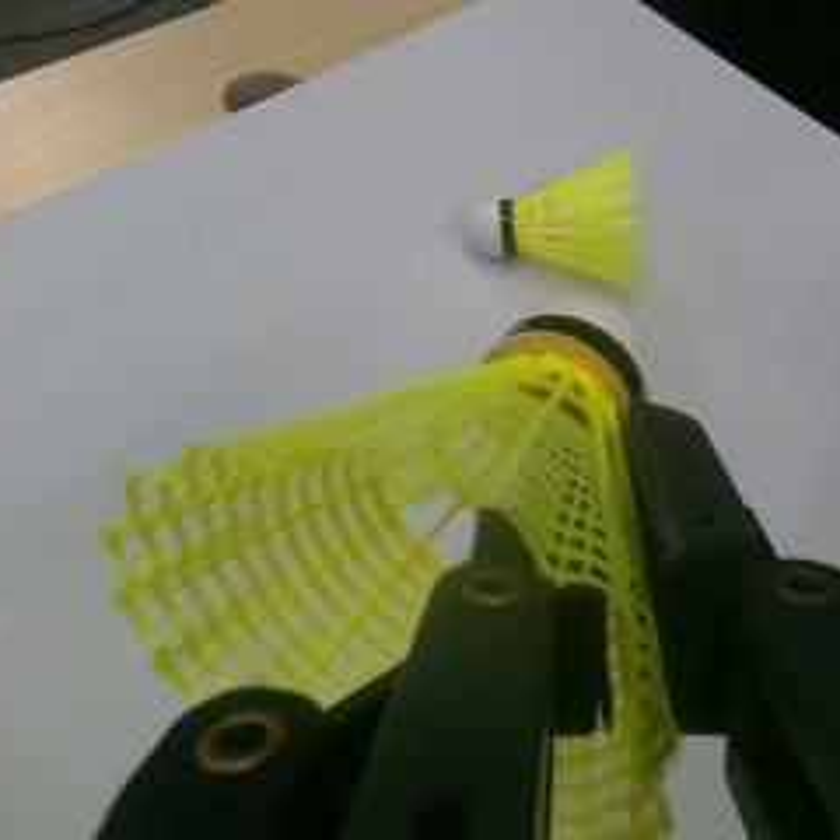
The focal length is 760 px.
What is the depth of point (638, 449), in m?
0.10
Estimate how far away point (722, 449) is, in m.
0.34
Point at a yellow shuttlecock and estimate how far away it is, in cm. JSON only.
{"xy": [565, 225], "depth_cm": 34.9}
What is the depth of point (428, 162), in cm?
39.7
